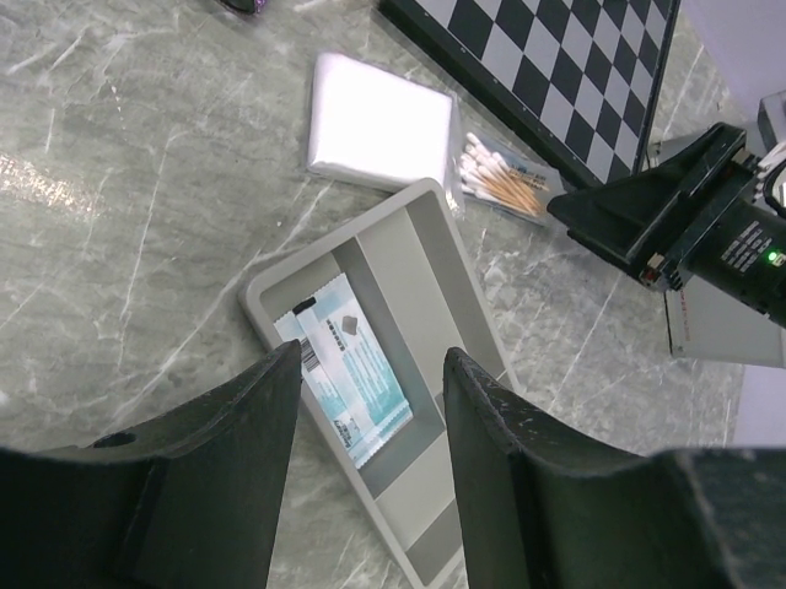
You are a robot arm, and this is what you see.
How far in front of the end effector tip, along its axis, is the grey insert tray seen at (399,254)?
~15.0 cm.

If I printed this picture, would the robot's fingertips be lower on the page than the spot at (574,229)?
Yes.

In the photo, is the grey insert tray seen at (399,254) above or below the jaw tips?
Above.

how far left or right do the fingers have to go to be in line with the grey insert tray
1.0 cm to the right.

